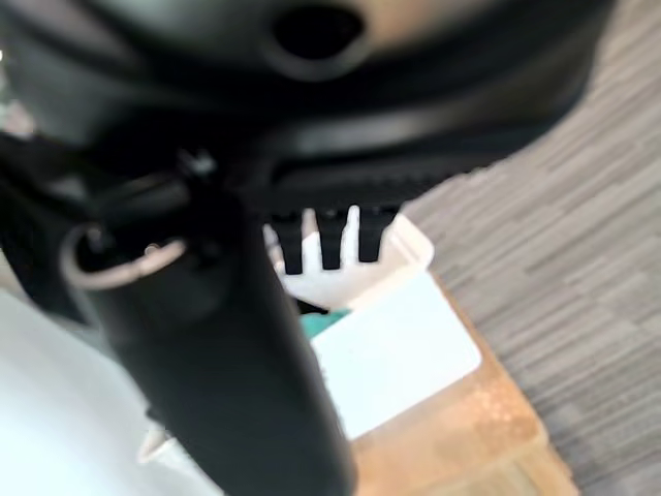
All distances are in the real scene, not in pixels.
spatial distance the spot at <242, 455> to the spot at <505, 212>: 105.7 cm
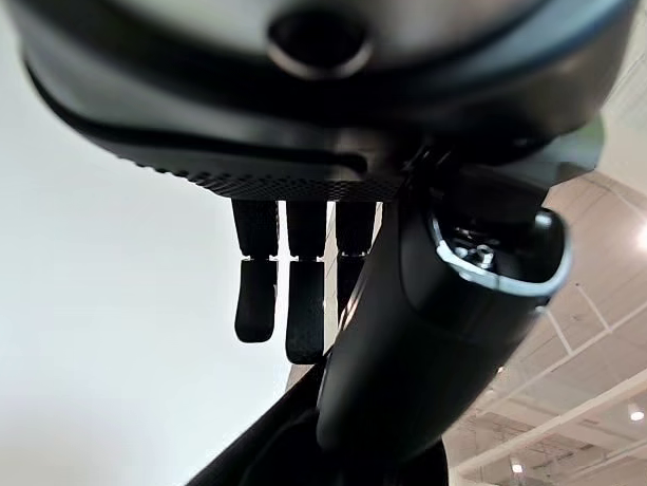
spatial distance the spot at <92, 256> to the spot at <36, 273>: 5.5 cm
